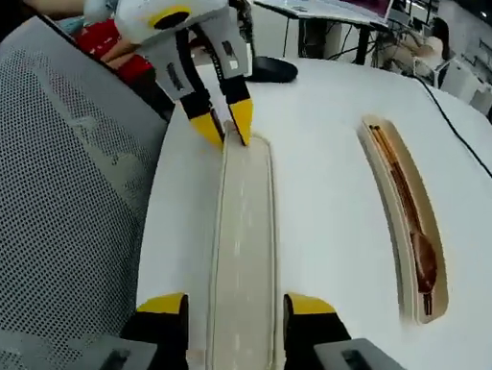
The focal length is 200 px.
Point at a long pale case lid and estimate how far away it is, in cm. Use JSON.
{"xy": [246, 269], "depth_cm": 13.5}
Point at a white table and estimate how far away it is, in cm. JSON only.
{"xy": [327, 183], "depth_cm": 18.5}
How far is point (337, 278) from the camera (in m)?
0.143
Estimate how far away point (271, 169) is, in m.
0.183
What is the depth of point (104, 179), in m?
0.177
